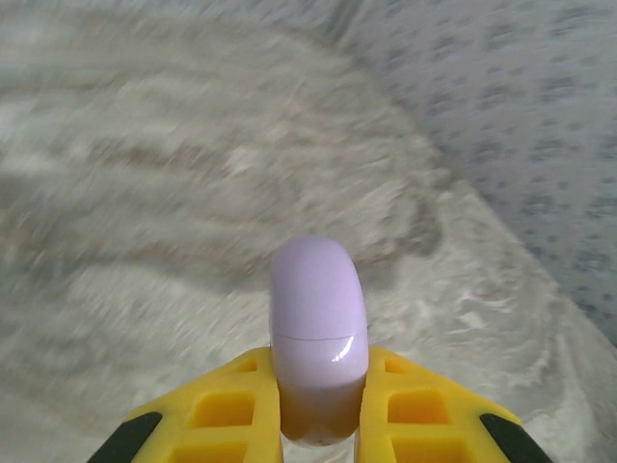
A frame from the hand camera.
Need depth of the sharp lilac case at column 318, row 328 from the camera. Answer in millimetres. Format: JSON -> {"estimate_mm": 73}
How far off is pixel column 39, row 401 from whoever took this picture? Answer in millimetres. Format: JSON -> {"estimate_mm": 195}
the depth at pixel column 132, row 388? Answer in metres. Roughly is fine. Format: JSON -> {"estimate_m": 0.22}
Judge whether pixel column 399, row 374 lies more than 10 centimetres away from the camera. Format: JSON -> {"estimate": false}
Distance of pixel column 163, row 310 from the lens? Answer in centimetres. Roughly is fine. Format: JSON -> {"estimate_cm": 25}
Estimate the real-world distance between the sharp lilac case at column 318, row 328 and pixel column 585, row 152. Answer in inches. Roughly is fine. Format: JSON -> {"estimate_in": 25}
